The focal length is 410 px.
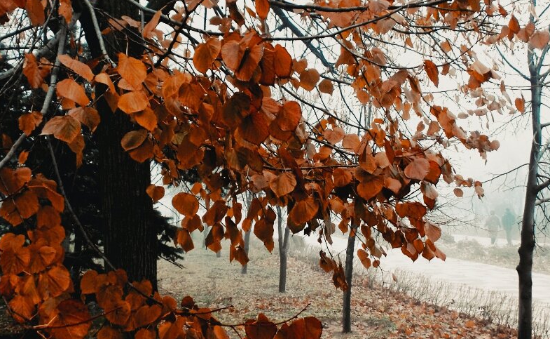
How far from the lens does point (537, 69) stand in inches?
213

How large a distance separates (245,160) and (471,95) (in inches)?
60.9

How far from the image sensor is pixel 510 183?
724 centimetres

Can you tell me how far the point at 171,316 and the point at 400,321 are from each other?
30.4ft

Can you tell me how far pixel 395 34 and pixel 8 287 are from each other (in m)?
3.03

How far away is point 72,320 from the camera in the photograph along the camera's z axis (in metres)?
1.10

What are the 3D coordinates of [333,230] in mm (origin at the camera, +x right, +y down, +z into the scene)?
(232, 239, 1664)

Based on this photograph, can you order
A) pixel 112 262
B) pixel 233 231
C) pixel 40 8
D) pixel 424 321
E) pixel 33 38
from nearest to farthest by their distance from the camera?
1. pixel 40 8
2. pixel 233 231
3. pixel 33 38
4. pixel 112 262
5. pixel 424 321

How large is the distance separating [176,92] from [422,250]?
1.19 meters

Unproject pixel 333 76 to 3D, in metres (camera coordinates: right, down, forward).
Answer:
(0.47, -0.75, 3.31)

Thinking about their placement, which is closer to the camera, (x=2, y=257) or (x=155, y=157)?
(x=2, y=257)

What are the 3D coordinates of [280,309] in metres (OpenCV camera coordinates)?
(0.12, 3.41, 10.32)

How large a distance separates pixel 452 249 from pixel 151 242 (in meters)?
39.4

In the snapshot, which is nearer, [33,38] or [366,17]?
[366,17]

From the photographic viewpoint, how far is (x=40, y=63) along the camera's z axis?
183 centimetres

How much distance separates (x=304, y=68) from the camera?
4.86ft

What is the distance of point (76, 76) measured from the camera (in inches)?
97.6

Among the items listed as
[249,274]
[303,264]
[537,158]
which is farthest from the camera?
[303,264]

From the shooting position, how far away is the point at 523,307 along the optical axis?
545 centimetres

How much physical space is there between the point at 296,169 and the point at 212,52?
1.36 ft

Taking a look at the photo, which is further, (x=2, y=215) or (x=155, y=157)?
(x=155, y=157)

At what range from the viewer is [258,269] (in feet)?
57.7

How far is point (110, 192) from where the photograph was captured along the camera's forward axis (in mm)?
2798
